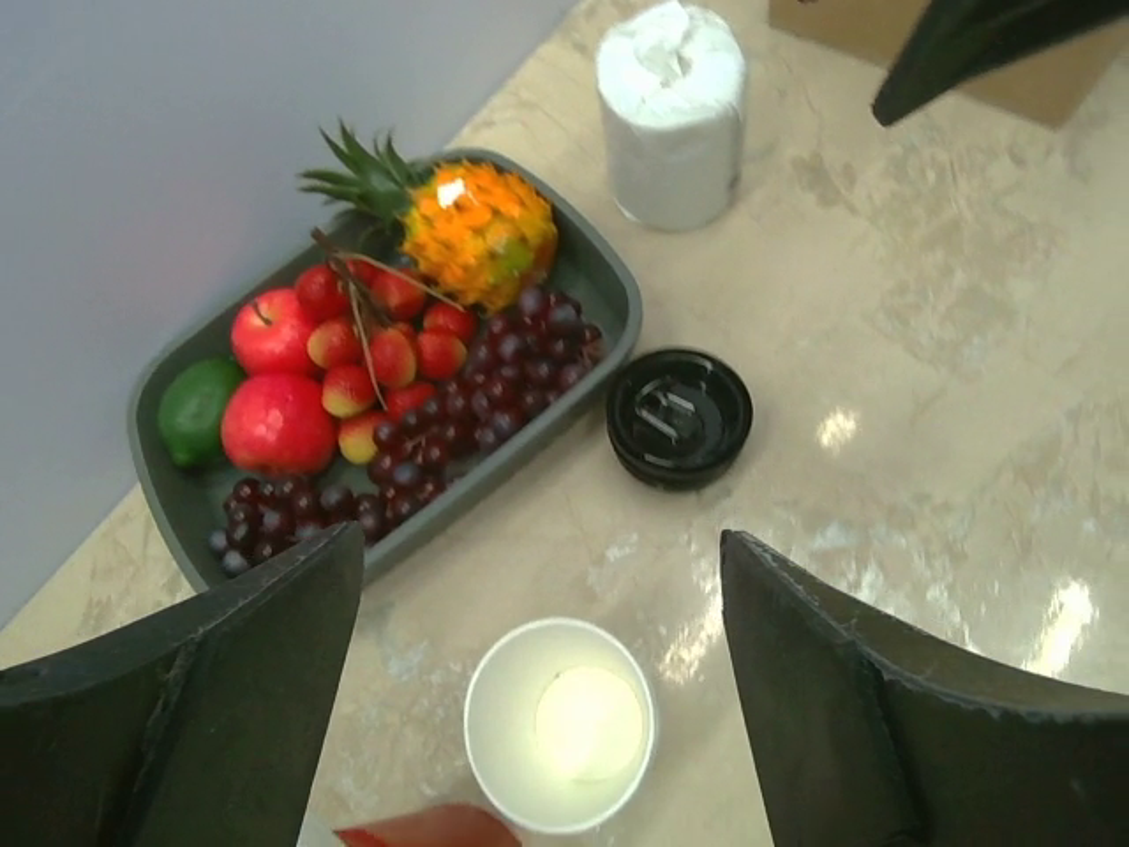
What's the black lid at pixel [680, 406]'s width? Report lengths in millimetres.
Around 89 millimetres across.
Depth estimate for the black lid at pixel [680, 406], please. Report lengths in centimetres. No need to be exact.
The depth is 45 centimetres.
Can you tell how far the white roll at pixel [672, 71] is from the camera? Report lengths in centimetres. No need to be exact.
That's 46 centimetres.
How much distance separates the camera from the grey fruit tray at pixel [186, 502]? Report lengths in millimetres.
I'd say 487 millimetres.
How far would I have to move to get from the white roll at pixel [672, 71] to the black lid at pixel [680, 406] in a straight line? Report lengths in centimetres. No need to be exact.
It's about 23 centimetres.
